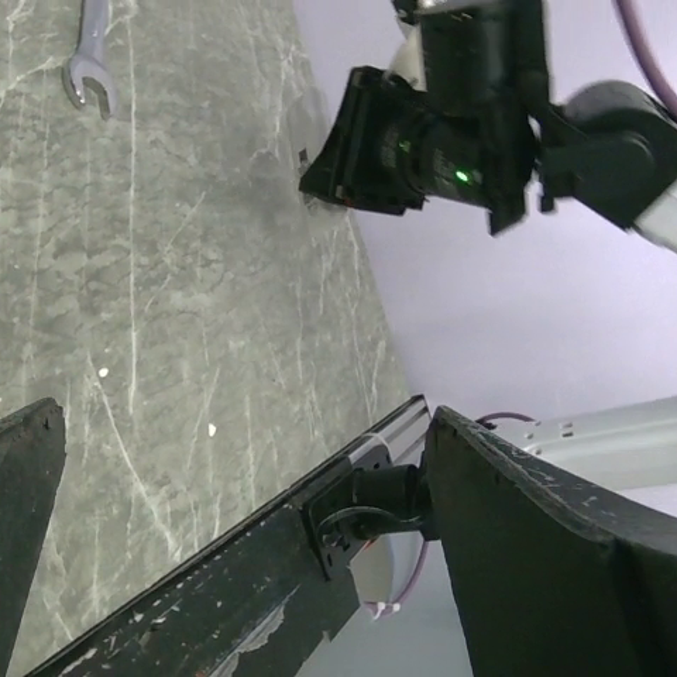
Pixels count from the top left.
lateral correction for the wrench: left
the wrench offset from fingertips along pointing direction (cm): 34
